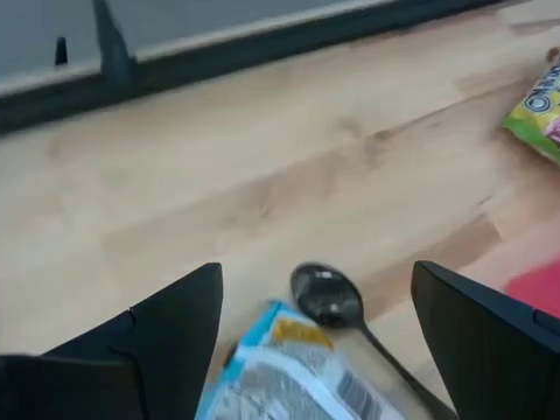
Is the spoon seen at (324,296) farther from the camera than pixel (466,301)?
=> yes
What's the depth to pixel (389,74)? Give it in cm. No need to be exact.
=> 36
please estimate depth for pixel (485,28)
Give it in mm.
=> 410
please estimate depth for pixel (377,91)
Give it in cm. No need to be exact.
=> 35
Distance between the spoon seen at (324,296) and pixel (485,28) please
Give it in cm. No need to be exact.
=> 36
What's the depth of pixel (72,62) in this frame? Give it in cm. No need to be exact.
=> 29
